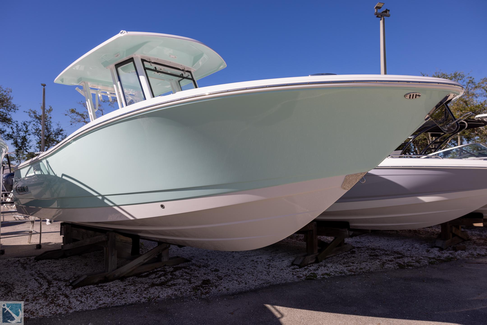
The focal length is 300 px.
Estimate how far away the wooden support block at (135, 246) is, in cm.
402.7
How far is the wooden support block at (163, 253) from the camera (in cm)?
399.0
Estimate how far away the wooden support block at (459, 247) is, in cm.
496.1
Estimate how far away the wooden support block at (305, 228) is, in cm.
421.1
